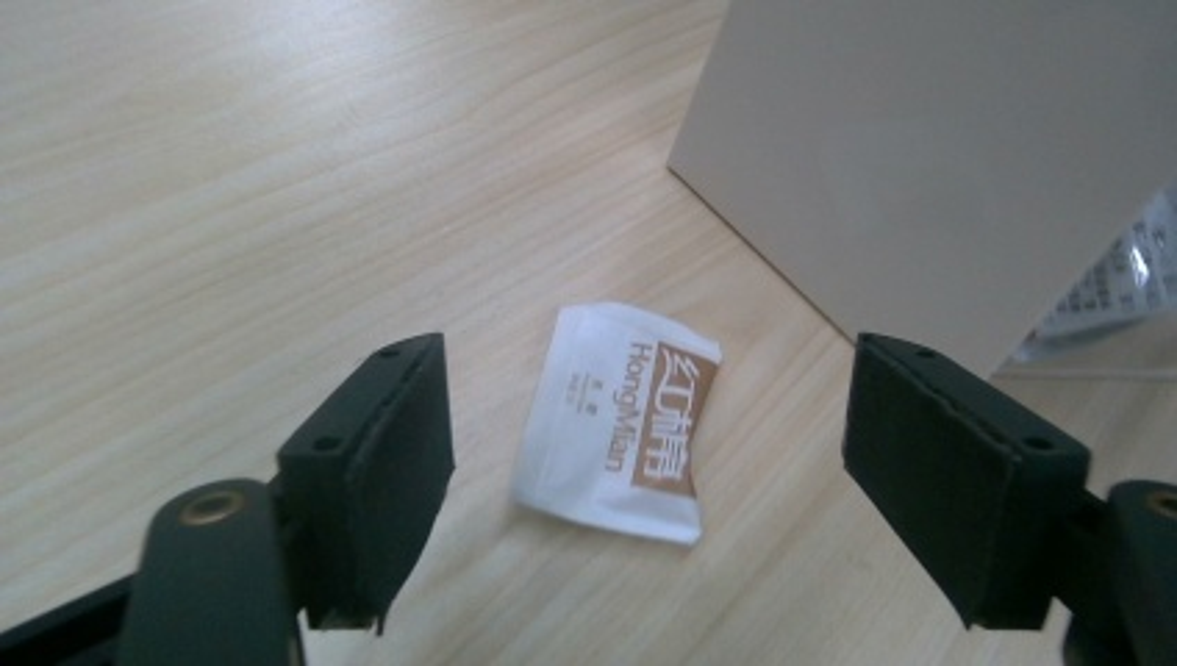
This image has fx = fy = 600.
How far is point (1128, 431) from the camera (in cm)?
20.3
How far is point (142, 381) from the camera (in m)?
0.152
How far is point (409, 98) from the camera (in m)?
0.214
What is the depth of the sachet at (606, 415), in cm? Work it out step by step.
Physical size ≈ 4.4 cm
Opposite edges: (535, 402), (694, 431)
Apparent size = √((694 - 535)² + (431 - 402)²) = 162 px
Distance = focal length × physical size / apparent size = 600 × 4.4 / 162 = 16.3 cm
